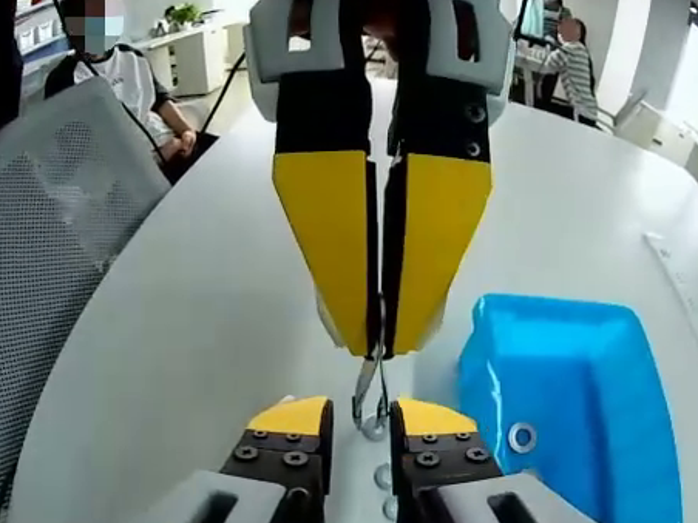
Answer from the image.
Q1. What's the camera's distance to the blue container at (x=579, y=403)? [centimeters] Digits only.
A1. 15.7

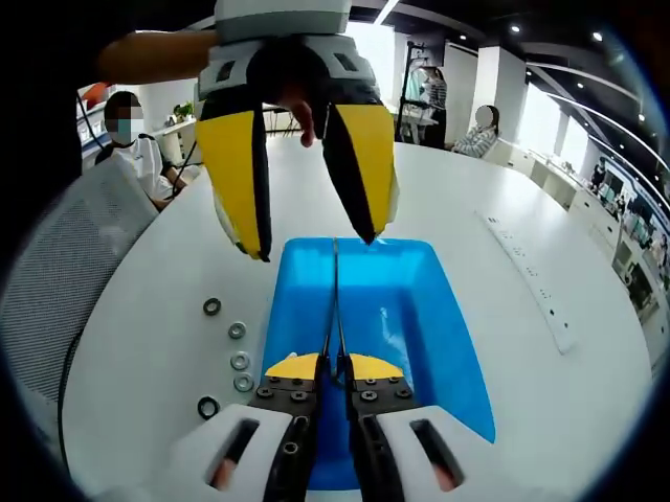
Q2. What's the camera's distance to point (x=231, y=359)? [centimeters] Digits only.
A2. 14.4

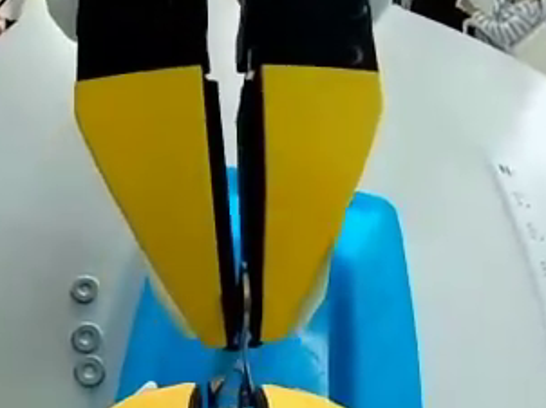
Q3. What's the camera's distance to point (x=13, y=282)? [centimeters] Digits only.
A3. 17.5

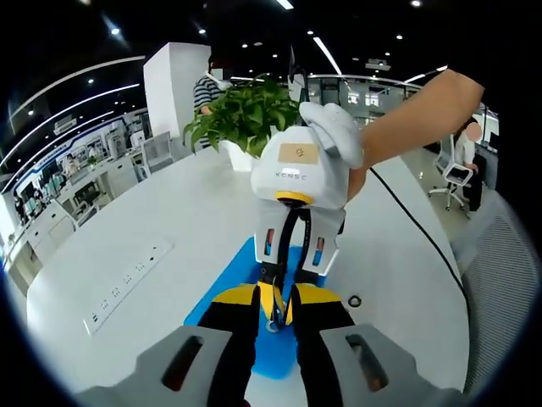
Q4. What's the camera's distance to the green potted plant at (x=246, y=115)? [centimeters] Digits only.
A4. 45.4

